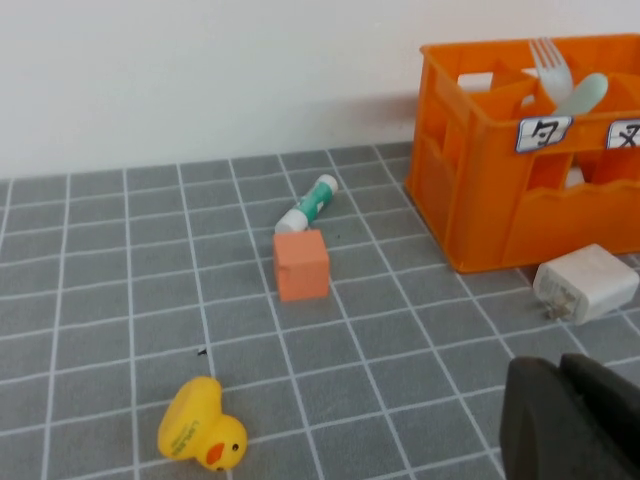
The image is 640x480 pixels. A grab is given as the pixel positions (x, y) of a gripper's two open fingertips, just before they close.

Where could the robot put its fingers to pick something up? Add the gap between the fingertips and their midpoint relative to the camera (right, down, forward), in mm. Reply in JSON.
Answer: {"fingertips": [[261, 279], [337, 271]], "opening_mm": 58, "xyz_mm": [-12, 20, 458]}

